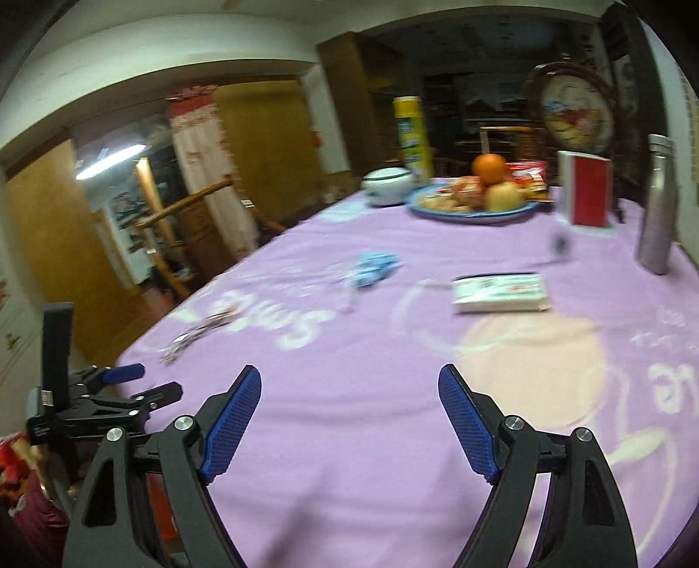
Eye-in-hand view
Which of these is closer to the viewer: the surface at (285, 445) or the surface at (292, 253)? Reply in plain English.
Going with the surface at (285, 445).
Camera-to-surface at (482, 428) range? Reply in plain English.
Estimated at 7.0 centimeters.
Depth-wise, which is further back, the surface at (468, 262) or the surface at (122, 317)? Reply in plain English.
The surface at (122, 317), it's more distant.
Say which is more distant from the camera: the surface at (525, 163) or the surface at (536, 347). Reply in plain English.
Farther: the surface at (525, 163)
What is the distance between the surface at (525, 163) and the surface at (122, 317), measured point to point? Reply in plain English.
approx 202.9 centimeters
